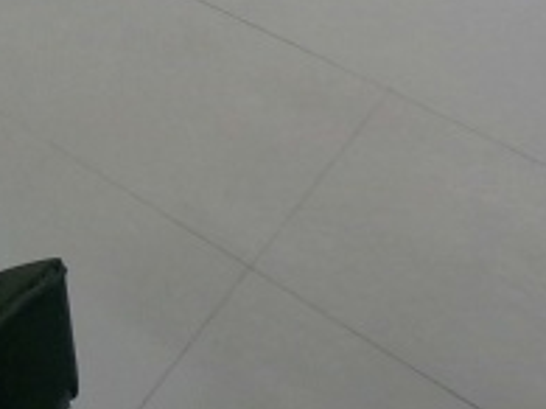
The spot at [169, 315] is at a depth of 20.2cm.
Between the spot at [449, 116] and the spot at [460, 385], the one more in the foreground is the spot at [460, 385].
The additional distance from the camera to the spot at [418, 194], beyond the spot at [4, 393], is 14.4cm.
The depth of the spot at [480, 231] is 20.8cm.
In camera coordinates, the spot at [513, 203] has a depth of 21.3cm.
